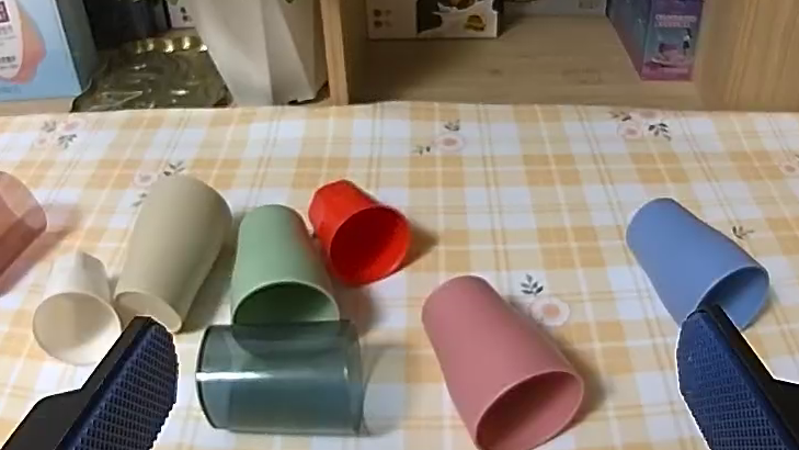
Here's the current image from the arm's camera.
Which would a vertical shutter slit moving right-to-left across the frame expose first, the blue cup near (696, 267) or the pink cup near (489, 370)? The blue cup.
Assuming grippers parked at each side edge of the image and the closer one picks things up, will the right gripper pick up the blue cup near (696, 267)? Yes.
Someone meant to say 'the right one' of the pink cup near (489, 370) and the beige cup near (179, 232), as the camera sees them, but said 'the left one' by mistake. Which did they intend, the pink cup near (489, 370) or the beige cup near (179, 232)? The pink cup.
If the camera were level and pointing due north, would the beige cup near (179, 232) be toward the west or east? West.
